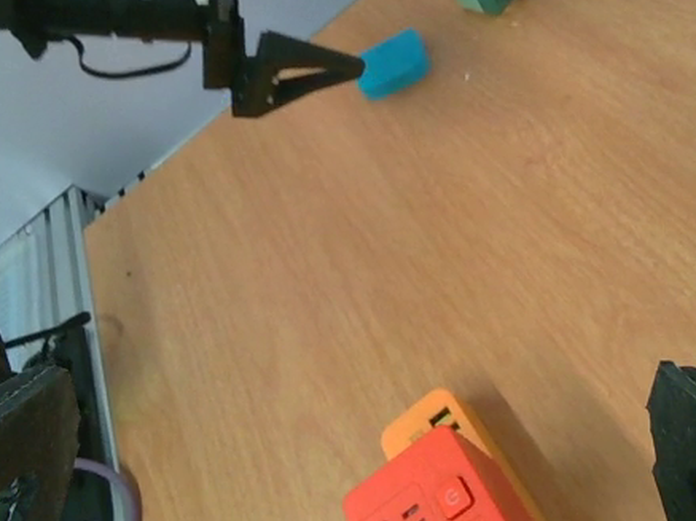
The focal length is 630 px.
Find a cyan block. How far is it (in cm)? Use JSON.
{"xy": [398, 62], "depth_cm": 53.6}
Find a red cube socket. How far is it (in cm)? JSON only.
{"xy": [441, 505], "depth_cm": 24.5}
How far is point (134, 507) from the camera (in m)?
0.431
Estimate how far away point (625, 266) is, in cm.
35.8
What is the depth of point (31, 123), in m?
0.671
